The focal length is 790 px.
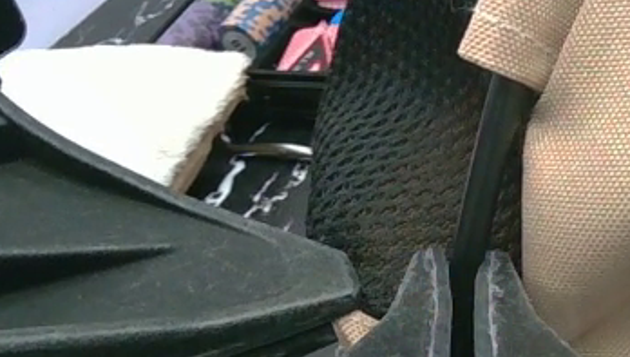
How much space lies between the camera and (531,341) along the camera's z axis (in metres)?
0.096

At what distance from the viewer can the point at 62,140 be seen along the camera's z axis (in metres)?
0.175

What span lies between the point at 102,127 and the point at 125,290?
0.336m

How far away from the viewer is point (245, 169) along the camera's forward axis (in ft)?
1.748

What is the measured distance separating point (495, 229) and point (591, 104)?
0.096 feet

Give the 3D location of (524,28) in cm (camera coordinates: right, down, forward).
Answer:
(3.1, -2.2, 11.2)

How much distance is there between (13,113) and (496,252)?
107 millimetres

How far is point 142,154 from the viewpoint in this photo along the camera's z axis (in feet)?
1.519

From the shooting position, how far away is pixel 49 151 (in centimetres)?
17.5

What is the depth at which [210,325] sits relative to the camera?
144 mm

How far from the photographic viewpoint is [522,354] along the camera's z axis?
0.300 feet

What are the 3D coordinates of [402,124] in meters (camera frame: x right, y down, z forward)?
(0.019, -0.011, 0.164)

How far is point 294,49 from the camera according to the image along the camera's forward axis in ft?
1.920

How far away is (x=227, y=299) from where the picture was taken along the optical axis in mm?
150

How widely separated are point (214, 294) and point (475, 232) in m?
0.052

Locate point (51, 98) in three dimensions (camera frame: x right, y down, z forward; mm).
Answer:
(-151, -47, 500)
